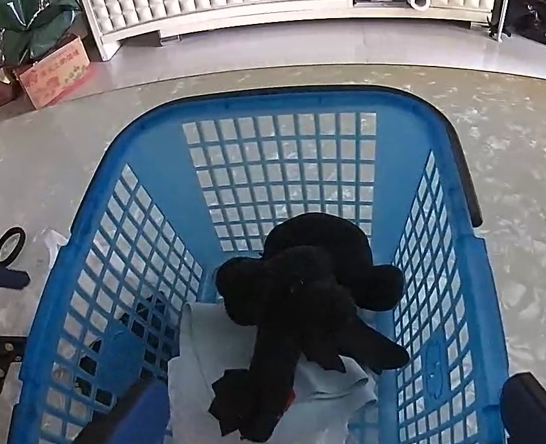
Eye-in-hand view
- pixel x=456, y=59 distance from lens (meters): 1.25
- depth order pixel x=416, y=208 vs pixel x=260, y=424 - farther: pixel x=416, y=208
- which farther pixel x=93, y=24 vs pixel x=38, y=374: pixel x=93, y=24
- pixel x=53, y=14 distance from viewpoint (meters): 1.29
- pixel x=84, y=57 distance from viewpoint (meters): 1.46
